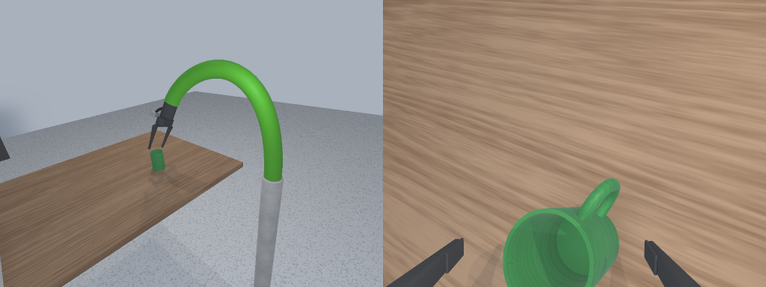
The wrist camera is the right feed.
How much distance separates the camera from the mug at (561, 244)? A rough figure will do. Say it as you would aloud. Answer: twenty-five centimetres
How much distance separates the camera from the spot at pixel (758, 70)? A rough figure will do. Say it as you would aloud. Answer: twenty-three centimetres
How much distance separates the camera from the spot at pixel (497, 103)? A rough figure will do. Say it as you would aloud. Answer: thirty-two centimetres
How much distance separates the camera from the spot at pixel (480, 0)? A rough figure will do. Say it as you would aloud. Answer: thirty-eight centimetres
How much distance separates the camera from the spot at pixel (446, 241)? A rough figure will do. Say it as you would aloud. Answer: thirty centimetres
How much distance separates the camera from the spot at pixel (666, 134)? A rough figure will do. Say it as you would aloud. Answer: twenty-four centimetres
